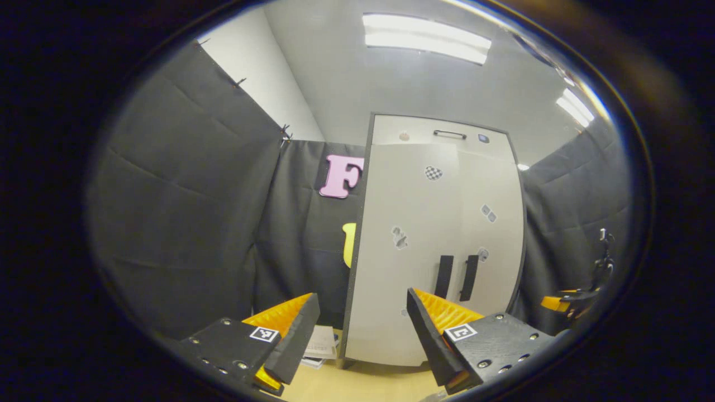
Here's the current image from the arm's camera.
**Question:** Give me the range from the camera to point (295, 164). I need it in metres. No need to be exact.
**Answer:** I'd say 1.14m.

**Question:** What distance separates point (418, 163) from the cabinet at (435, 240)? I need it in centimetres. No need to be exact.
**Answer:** Looks like 22cm.

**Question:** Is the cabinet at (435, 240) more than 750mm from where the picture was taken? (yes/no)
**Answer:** No.

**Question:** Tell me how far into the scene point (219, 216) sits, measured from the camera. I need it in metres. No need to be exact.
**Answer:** About 0.69m from the camera.

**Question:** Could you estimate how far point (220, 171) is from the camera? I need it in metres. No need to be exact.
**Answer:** Estimated at 0.68m.

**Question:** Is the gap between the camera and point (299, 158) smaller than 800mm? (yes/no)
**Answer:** No.

